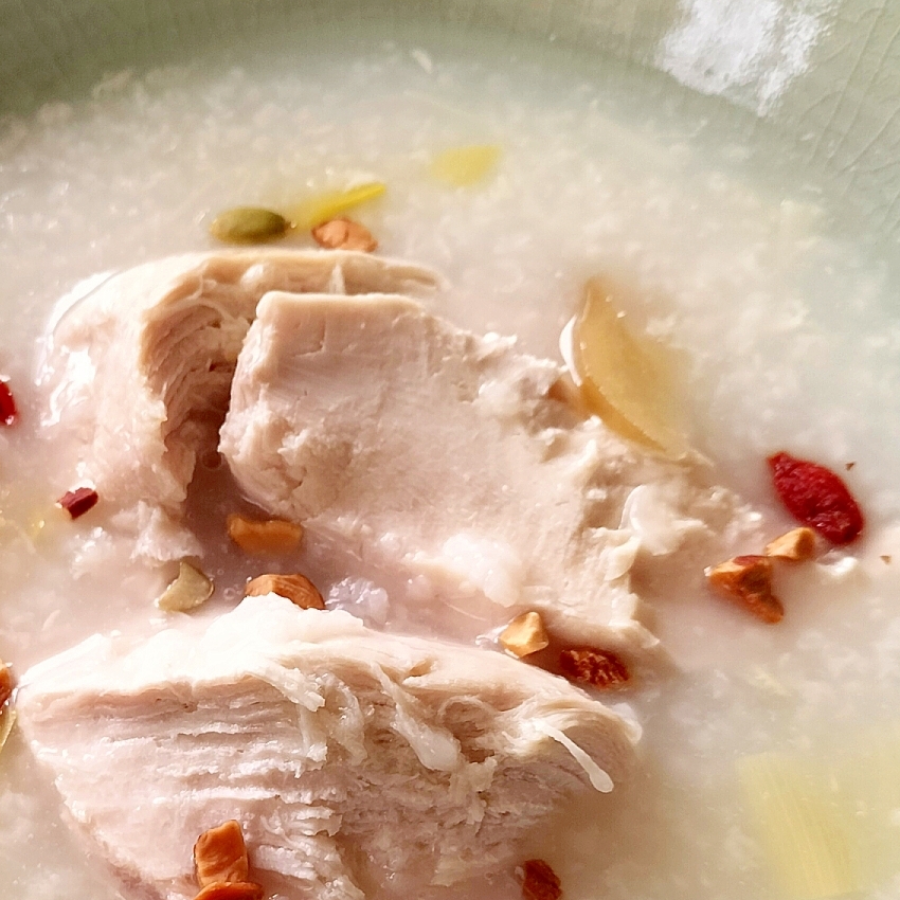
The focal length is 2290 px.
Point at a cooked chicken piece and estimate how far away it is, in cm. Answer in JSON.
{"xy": [309, 760], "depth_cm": 23.4}
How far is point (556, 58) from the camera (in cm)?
28.8
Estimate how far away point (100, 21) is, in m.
0.290
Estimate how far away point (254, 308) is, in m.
0.262
